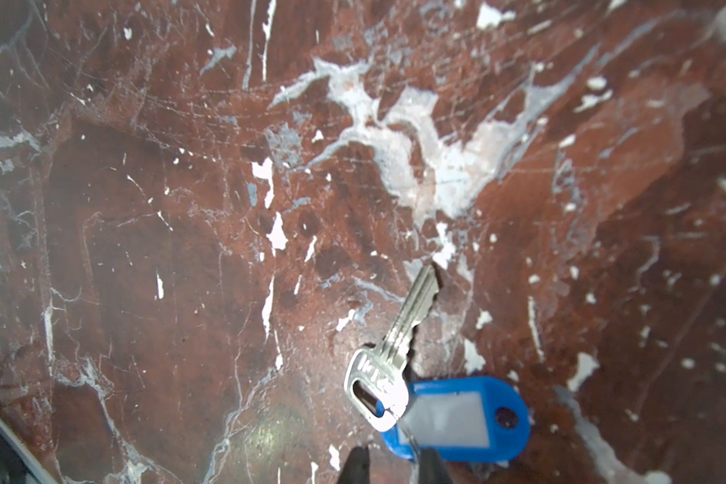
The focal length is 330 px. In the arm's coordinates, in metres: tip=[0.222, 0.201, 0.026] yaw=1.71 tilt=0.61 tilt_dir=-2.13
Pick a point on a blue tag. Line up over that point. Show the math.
Blue tag: at (460, 419)
Going straight down, the gripper lands at: (406, 435)
Error right in the image ≈ 0.017 m
Error up in the image ≈ 0.009 m
Image right, in the arm's axes = (cos(yaw), sin(yaw)) = (cos(1.71), sin(1.71)) = (-0.139, 0.990)
Image up, in the arm's axes = (-sin(yaw), cos(yaw)) = (-0.990, -0.139)
Move = error right × image right + error up × image up = 0.017 × (-0.139, 0.990) + 0.009 × (-0.990, -0.139) = (-0.011, 0.016) m
New position = tip + move = (0.222, 0.201) + (-0.011, 0.016) = (0.211, 0.217) m
Length of the move = √((-0.011)² + 0.016²) = 0.019 m
Lined up to begin with (within 0.02 m)? 0.019 < 0.02, so yes
